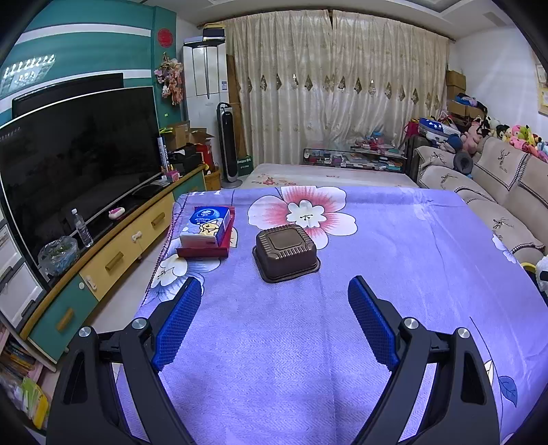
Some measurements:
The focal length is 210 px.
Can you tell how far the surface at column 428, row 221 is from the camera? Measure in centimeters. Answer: I'd say 29.4 cm.
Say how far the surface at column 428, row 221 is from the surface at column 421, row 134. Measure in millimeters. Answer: Just about 2261 mm.
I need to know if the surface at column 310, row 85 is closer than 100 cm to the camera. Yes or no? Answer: No.
